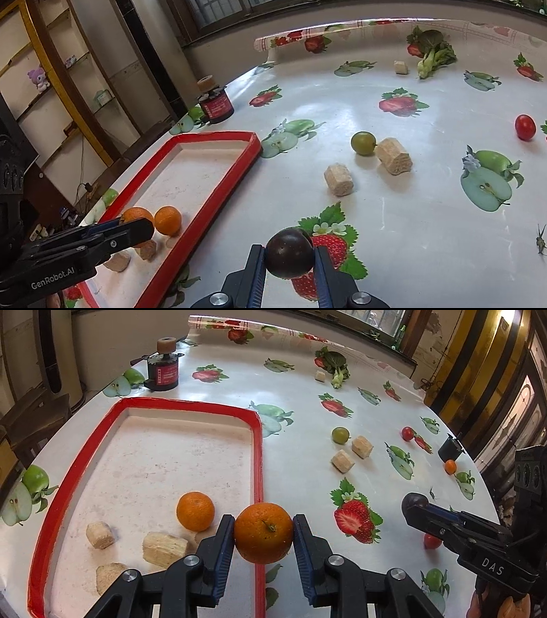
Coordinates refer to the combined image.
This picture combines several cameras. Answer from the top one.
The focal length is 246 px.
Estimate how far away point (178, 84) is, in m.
1.727
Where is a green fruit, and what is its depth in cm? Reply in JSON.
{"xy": [363, 143], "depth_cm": 24.9}
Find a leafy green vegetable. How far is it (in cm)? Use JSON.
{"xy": [434, 52], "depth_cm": 35.9}
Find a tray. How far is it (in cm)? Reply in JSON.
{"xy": [217, 189], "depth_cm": 25.8}
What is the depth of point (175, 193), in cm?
32.7
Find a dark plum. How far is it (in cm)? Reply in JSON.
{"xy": [290, 252], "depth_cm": 11.1}
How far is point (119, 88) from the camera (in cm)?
165.5
